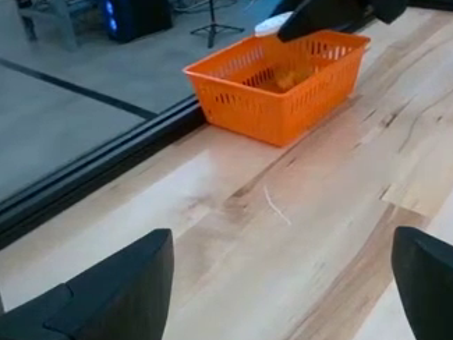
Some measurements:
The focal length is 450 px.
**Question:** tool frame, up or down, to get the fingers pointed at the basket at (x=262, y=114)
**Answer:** Down

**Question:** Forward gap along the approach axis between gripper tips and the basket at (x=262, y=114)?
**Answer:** 27.3 cm

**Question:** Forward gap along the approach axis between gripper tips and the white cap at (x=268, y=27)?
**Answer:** 35.8 cm

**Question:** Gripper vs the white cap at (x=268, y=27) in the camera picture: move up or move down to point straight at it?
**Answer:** Up

